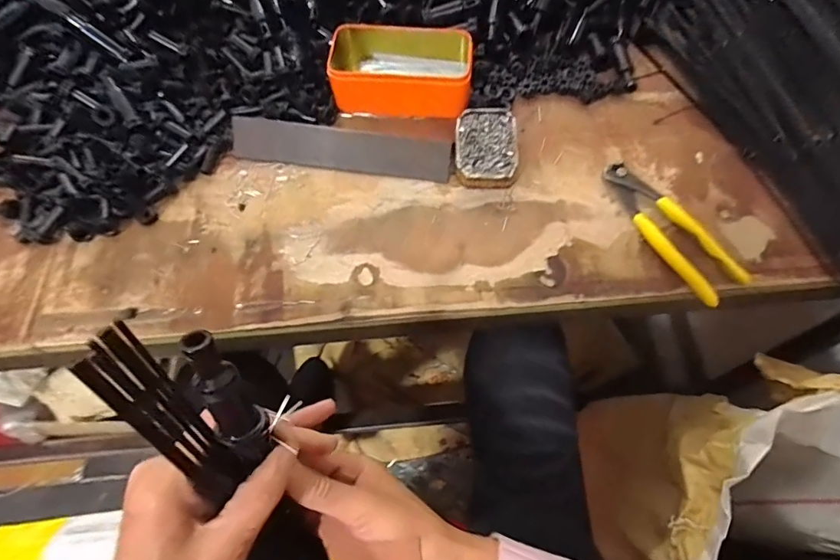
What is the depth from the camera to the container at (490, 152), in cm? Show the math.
Edge pixels: (486, 108), (486, 187)
Real size parallel to the image plane ≈ 8.1 cm
Size in the image = 187 - 108 = 79 px
Focal length ≈ 460 px
Distance from the camera = focal length × real size / size in the image = 460 × 8.1 / 79 = 47.2 cm
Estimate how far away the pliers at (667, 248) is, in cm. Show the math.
Edge pixels: (620, 162), (740, 284)
Real size parallel to the image plane ≈ 16.3 cm
Size in the image = √((740 - 620)² + (284 - 162)²) = 171 px
Distance from the camera = focal length × real size / size in the image = 460 × 16.3 / 171 = 43.8 cm
